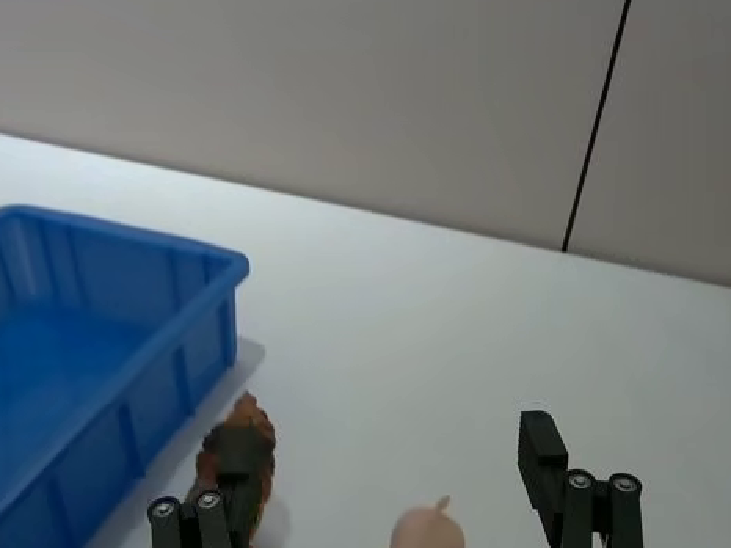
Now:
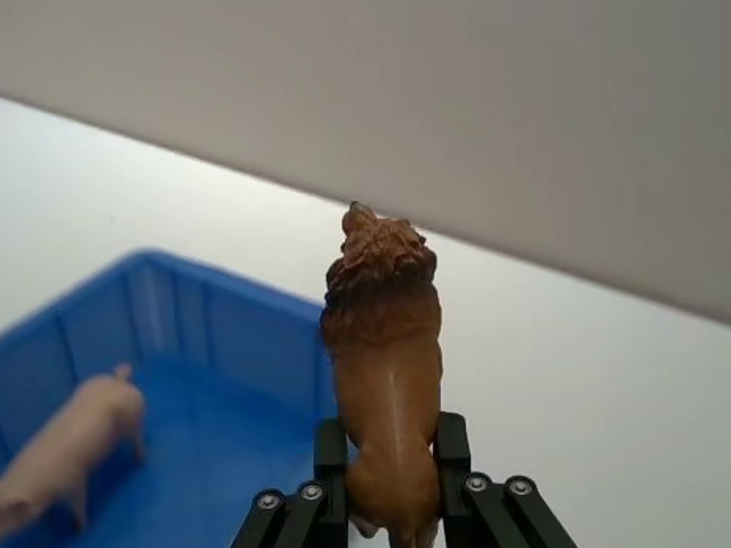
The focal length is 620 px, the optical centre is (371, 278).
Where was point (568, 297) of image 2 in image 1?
[413, 238]
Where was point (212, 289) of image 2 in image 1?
[75, 232]
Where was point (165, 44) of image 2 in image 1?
[37, 42]
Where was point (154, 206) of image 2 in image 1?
[34, 190]
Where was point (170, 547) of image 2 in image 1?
[40, 439]
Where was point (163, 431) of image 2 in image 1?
[37, 358]
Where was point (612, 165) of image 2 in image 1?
[437, 120]
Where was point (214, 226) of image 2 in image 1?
[92, 203]
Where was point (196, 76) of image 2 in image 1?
[69, 70]
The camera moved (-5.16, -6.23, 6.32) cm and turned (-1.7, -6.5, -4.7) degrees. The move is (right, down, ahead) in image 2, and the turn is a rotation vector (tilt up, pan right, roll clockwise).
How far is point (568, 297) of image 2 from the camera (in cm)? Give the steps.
Same point in image 1: (413, 238)
Lens distortion: small
With the camera's turn undone = (413, 238) rotated by (1.7, 6.5, 4.7) degrees = (489, 225)
Disparity in x = 489 - 568 = -79 px
Pixels from centre = 489 - 371 = 118 px
Depth = (focal length * move right - pixels from centre * move ahead) / disparity = (620 * (-5.16) - 118 * 6.32) / (-79) = (-3199.2 - 745.76) / (-79) = -3944.96 / (-79) = 49.9 cm
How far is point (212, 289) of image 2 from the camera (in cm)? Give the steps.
Same point in image 1: (75, 232)
Lens distortion: small
With the camera's turn undone = (75, 232) rotated by (1.7, 6.5, 4.7) degrees = (162, 196)
Disparity in y = 196 - 289 = -93 px
Pixels from centre = 196 - 278 = -82 px
Depth = (focal length * move down - pixels from centre * move ahead) / disparity = (620 * (-6.23) - (-82) * 6.32) / (-93) = (-3862.6 - (-518.24)) / (-93) = -3344.36 / (-93) = 36.0 cm
